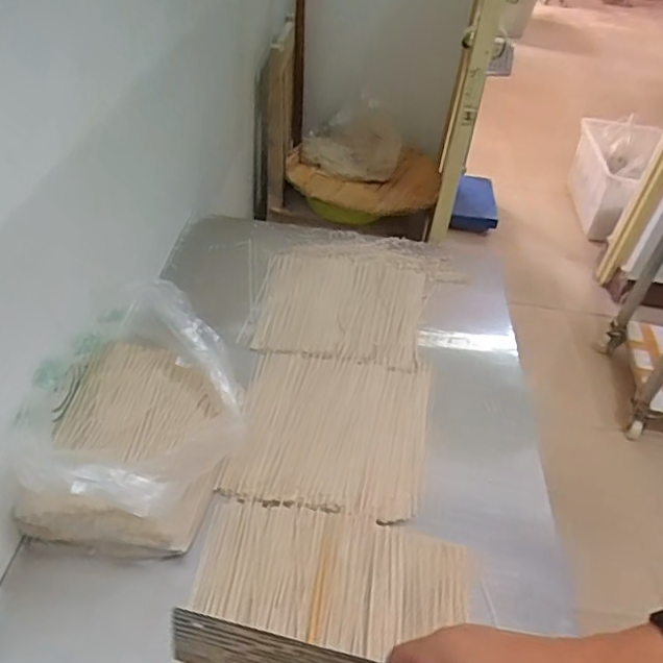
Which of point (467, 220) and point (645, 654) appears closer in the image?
point (645, 654)

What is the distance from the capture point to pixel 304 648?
0.417 metres

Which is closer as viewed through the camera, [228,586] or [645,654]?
[645,654]

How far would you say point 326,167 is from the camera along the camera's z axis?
1799mm

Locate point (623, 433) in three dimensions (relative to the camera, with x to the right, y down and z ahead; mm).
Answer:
(936, 325, 1905)

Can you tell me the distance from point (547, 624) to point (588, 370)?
5.030ft

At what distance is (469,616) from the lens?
2.050 ft

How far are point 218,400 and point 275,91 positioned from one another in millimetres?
1252

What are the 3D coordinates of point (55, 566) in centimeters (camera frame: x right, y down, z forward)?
(-29.3, 24.9, 63.2)

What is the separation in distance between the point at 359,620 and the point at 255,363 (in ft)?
1.291

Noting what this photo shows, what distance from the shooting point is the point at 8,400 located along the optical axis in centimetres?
133.9

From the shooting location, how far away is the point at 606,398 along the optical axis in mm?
1948

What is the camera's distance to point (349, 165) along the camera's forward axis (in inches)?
71.04

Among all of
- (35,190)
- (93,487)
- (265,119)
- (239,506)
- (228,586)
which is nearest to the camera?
(93,487)

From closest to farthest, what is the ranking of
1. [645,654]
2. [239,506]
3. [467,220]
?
[645,654] < [239,506] < [467,220]

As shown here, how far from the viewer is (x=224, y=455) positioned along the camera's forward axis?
0.696 m

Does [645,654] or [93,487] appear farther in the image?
[93,487]

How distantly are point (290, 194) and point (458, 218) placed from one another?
1.086 metres

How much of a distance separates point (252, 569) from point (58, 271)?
1.256 meters

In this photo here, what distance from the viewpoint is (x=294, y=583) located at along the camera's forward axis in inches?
24.49

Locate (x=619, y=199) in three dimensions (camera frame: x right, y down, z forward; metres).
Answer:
(1.221, -0.559, 2.521)

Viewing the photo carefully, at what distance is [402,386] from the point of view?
867 mm

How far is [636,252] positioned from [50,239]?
2.092m
